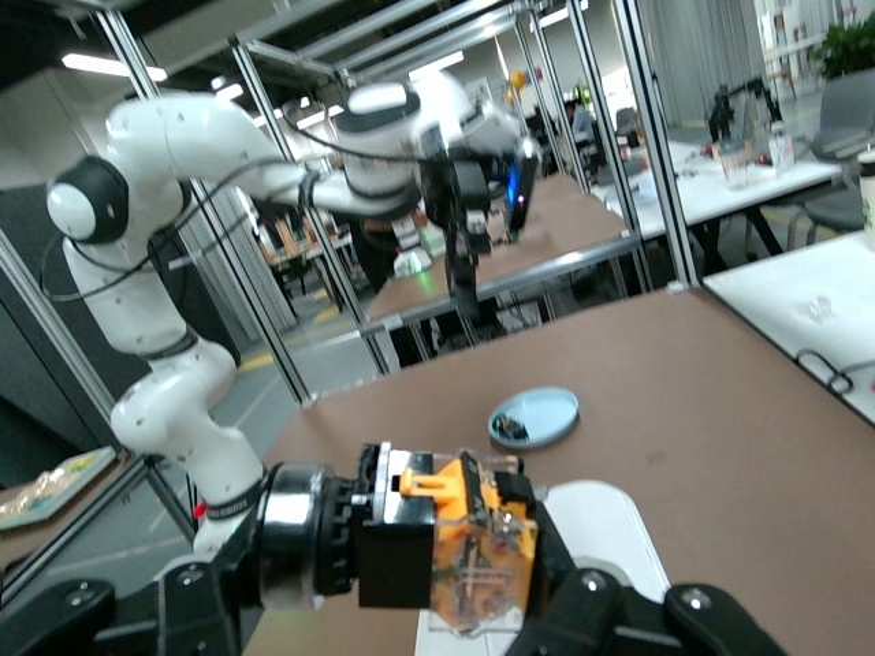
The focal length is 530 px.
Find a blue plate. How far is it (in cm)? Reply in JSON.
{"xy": [533, 417], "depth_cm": 105.8}
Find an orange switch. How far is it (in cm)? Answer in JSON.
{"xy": [470, 547], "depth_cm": 11.9}
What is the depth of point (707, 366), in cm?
100.9
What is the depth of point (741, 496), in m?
0.704
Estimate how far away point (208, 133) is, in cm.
69.9
